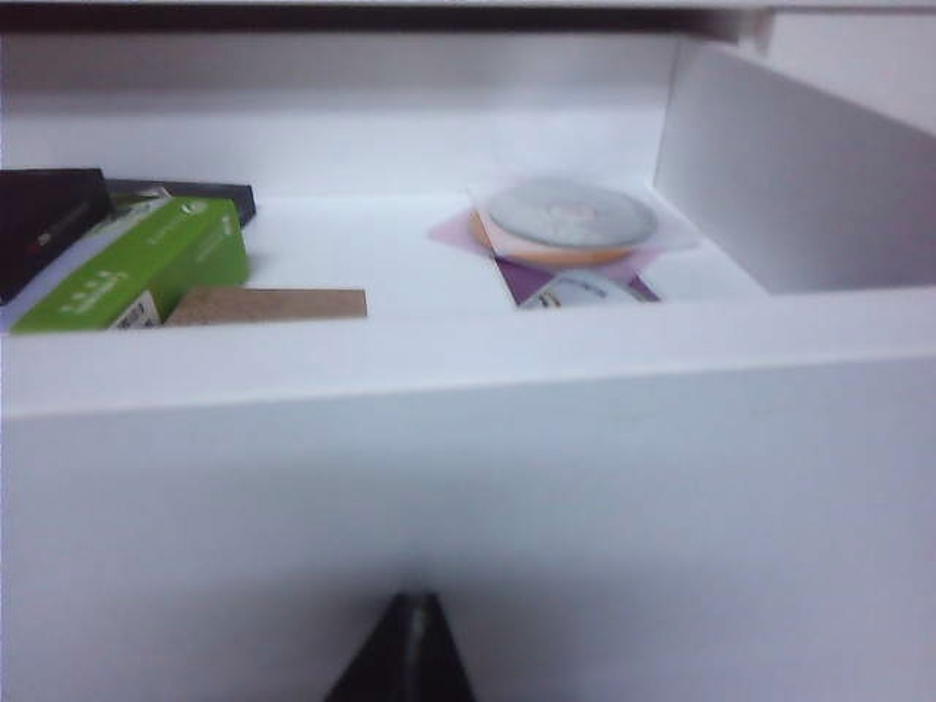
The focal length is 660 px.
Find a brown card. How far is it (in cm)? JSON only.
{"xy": [265, 306], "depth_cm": 29.0}
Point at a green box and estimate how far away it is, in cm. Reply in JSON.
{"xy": [148, 263], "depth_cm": 28.2}
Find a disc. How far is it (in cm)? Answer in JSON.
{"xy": [571, 218], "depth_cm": 47.5}
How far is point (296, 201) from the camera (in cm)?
49.2
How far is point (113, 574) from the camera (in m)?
0.087
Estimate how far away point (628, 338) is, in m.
0.086
